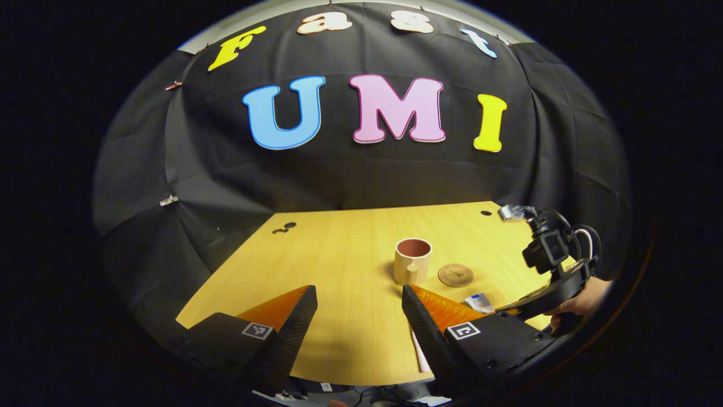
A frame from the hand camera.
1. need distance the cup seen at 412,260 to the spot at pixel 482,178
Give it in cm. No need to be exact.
63
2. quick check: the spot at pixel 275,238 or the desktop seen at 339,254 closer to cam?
desktop seen at 339,254
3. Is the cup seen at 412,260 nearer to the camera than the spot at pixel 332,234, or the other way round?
cup seen at 412,260
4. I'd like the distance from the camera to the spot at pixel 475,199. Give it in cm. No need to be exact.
73
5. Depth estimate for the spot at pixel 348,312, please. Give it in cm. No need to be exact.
30
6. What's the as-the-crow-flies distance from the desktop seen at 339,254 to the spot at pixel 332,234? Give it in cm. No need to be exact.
12
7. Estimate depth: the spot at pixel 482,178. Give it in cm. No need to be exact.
67
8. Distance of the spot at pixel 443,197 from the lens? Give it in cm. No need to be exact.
72
